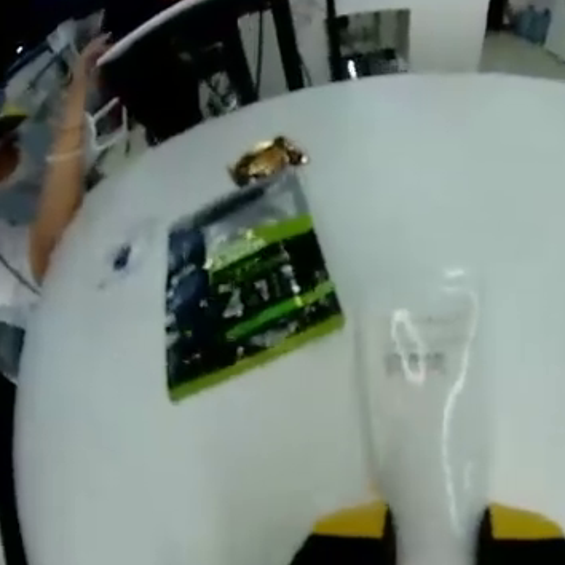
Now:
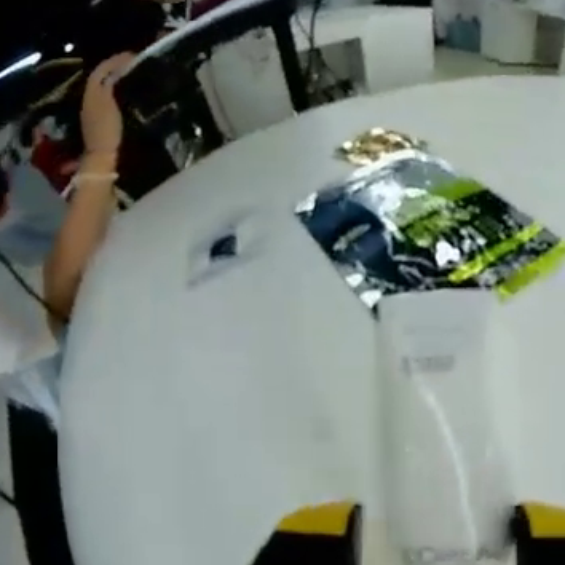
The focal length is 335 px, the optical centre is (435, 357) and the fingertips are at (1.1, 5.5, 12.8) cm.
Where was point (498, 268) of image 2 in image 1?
[267, 332]
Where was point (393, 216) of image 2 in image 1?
[216, 256]
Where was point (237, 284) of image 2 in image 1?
[118, 297]
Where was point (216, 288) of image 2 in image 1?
[109, 296]
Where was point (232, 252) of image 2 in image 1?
[124, 265]
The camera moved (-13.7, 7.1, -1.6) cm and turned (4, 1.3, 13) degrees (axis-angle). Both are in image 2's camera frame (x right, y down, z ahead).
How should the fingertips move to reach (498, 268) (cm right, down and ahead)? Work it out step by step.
Match in image 1: (267, 332)
Lens distortion: too large to triangulate
Depth ≈ 18.3 cm
Right of the camera ≈ 3.6 cm
Down from the camera ≈ -5.1 cm
From the fingertips = (right, down, depth) - fingertips = (3.6, -5.1, 18.3) - (1.1, 5.5, 12.8) = (2.5, -10.6, 5.5) cm
Between the fingers? no
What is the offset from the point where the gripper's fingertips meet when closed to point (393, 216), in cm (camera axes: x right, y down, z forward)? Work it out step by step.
Match in image 1: (216, 256)
Lens distortion: too large to triangulate
Depth ≈ 20.3 cm
Right of the camera ≈ -2.7 cm
Down from the camera ≈ -9.2 cm
From the fingertips = (right, down, depth) - fingertips = (-2.7, -9.2, 20.3) - (1.1, 5.5, 12.8) = (-3.8, -14.7, 7.5) cm
Between the fingers? no
